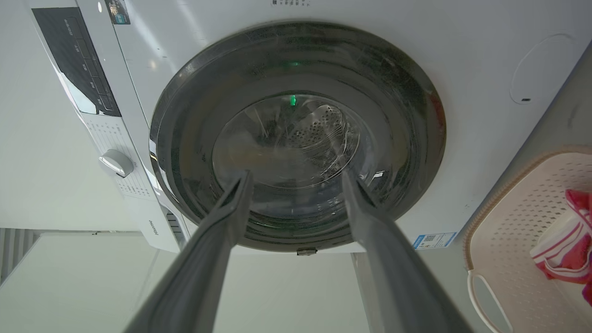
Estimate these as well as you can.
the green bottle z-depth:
No green bottle visible
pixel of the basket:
(518,218)
